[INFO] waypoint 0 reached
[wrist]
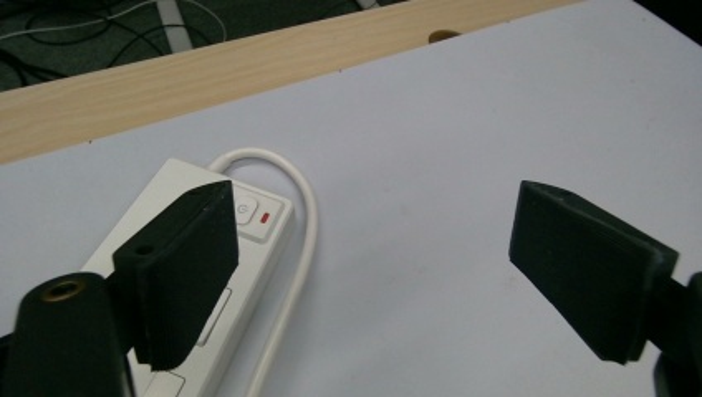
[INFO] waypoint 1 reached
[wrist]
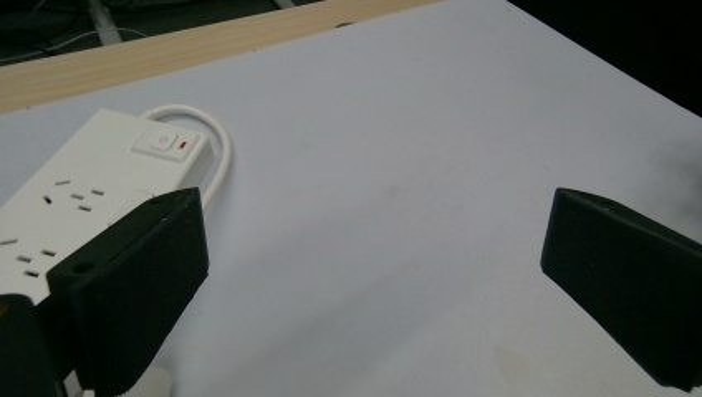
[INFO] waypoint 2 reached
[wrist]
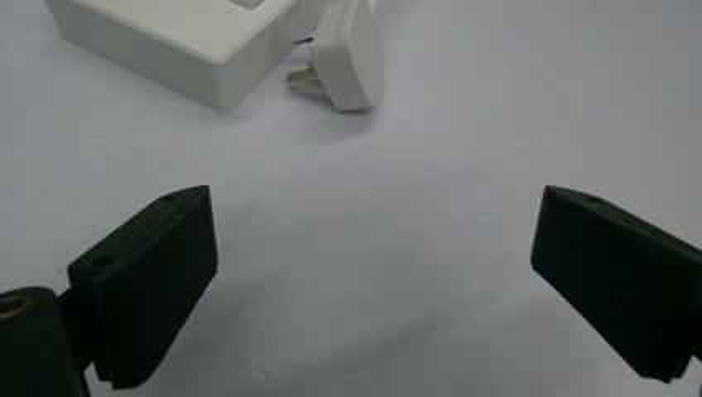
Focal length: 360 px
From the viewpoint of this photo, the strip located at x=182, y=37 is 0.13 m away.
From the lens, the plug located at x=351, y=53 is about 0.13 m away.
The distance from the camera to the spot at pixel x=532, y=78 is 0.19 m.
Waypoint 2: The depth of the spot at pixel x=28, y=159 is 0.12 m.
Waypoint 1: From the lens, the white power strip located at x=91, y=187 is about 0.23 m away.
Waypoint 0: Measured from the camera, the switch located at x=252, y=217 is 0.21 m away.
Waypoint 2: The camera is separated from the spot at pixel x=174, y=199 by 0.08 m.
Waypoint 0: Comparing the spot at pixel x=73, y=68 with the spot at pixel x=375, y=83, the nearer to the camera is the spot at pixel x=375, y=83.
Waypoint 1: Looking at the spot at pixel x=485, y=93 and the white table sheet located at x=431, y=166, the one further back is the spot at pixel x=485, y=93.
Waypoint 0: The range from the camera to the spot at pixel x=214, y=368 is 0.17 m.
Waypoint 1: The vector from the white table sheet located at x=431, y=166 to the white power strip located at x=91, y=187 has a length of 0.25 m.
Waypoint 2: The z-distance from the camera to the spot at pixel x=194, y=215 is 0.08 m.
